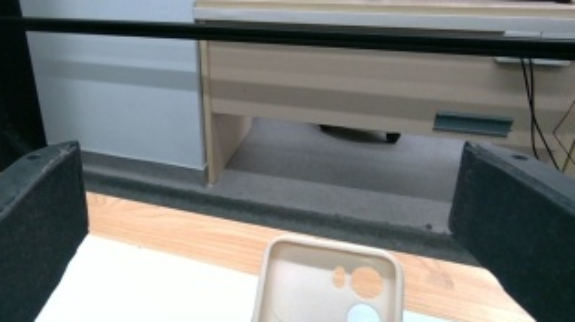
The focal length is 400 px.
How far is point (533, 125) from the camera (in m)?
1.148
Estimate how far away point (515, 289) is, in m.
0.077
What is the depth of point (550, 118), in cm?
113.8
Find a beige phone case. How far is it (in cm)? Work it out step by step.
Pixel: (325, 295)
Endpoints: (257, 292), (403, 292)
Size in the image = 403 - 257 = 146 px
True size ~ 8.2 cm
Distance from the camera = focal length * true size / size in the image = 400 * 8.2 / 146 = 22.5 cm
